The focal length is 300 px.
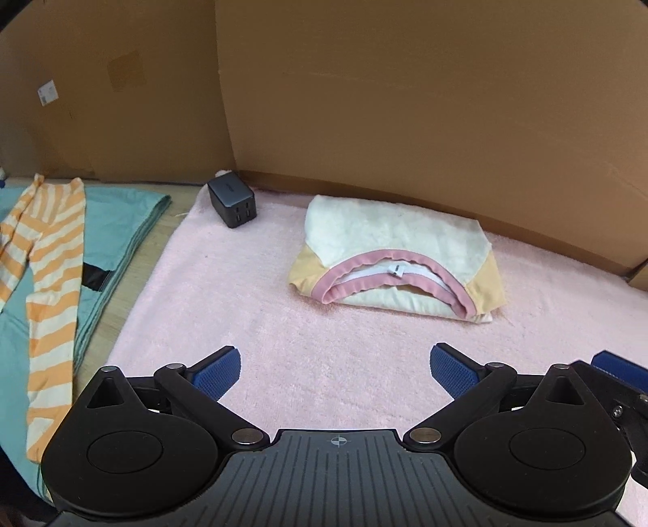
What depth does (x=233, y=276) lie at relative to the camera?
1.044 ft

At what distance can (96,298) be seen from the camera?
276mm

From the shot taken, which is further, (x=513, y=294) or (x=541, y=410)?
(x=513, y=294)

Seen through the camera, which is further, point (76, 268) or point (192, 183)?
point (192, 183)

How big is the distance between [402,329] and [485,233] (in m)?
0.199

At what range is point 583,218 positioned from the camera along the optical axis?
12.64 inches

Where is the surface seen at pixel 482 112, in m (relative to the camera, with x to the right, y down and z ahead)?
(0.151, -0.170, 0.253)

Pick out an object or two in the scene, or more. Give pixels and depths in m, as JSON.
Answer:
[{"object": "folded shirt", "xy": [399, 259], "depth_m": 0.312}, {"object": "pink towel", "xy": [251, 308], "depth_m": 0.298}]

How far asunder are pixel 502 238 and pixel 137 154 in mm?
564

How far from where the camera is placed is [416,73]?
9.34 inches

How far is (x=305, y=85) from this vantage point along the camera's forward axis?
0.271 metres

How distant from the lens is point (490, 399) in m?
0.076

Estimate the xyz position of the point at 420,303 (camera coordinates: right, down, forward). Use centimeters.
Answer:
(8.7, 2.7, 30.1)

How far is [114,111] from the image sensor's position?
0.306 m

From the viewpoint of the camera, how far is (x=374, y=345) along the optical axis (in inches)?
11.19

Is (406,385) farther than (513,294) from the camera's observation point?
No

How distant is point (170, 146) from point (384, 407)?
1.401 ft

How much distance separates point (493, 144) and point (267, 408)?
1.161 ft
